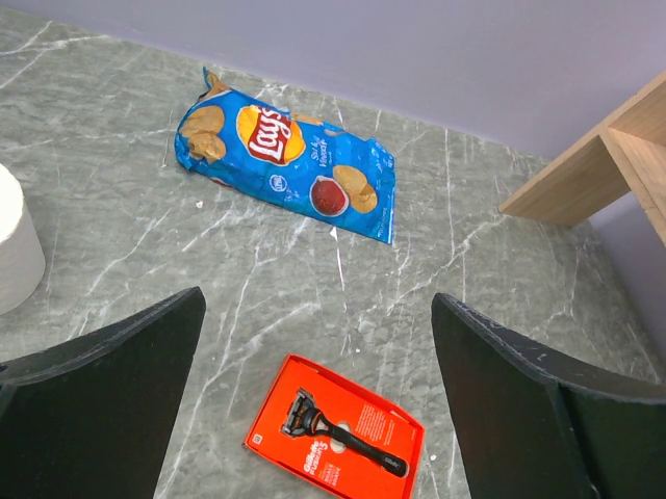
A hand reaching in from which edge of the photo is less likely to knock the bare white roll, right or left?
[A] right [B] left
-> A
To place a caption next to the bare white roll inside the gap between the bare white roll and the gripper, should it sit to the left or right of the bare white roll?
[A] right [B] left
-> A
